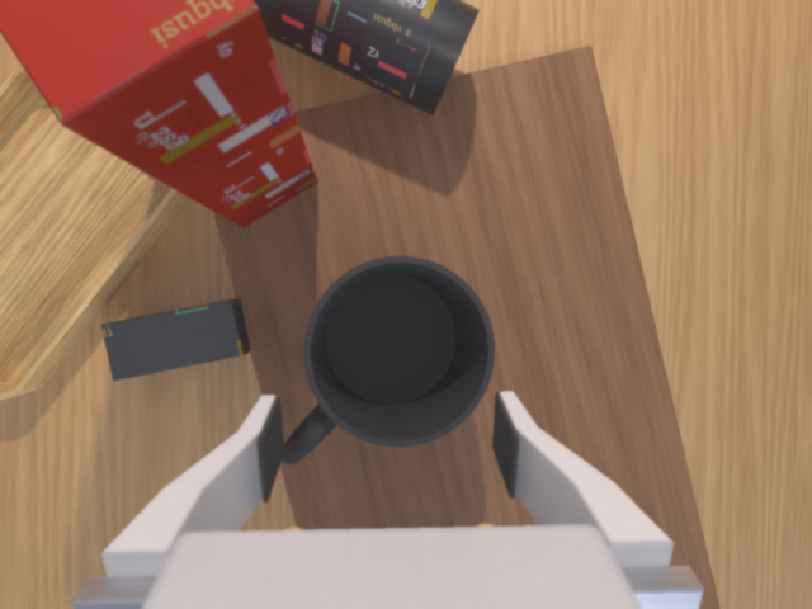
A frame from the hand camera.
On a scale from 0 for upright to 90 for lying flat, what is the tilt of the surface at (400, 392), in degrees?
Approximately 90 deg.
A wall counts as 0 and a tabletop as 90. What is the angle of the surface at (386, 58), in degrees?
Approximately 40 deg.
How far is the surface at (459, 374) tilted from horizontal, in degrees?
Approximately 87 deg.
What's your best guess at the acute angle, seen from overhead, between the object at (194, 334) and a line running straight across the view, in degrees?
Approximately 11 deg.
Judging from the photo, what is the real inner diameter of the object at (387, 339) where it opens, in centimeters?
Approximately 8 cm.
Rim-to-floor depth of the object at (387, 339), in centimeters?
Approximately 6 cm.
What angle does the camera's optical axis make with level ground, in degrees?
Approximately 84 deg.
